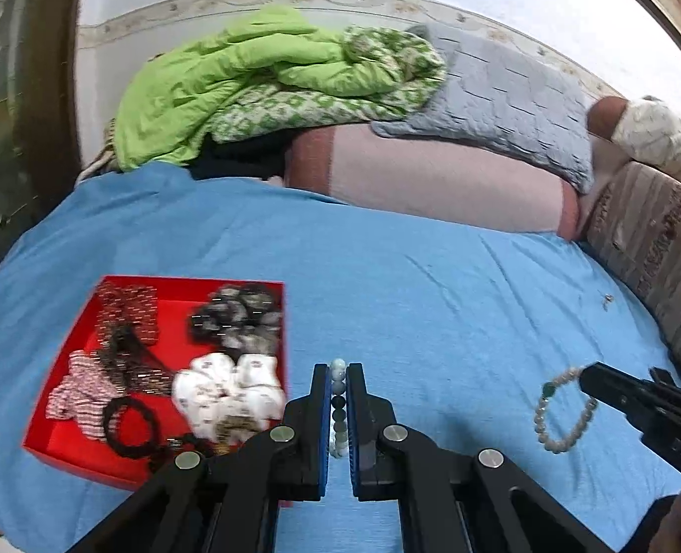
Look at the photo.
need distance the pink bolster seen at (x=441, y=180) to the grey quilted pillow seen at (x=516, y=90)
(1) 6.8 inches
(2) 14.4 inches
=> (2) 14.4 inches
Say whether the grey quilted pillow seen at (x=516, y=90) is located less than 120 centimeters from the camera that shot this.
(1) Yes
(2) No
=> (1) Yes
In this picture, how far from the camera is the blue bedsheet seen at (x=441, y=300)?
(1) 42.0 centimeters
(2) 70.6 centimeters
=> (1) 42.0 centimeters
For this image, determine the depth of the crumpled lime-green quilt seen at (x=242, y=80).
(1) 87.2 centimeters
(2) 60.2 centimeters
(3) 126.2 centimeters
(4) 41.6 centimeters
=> (2) 60.2 centimeters
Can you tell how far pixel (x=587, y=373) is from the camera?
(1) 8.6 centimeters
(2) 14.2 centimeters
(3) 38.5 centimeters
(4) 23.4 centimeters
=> (2) 14.2 centimeters
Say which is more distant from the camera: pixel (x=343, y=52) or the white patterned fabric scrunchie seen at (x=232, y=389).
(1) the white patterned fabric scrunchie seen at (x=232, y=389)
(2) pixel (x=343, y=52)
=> (2) pixel (x=343, y=52)
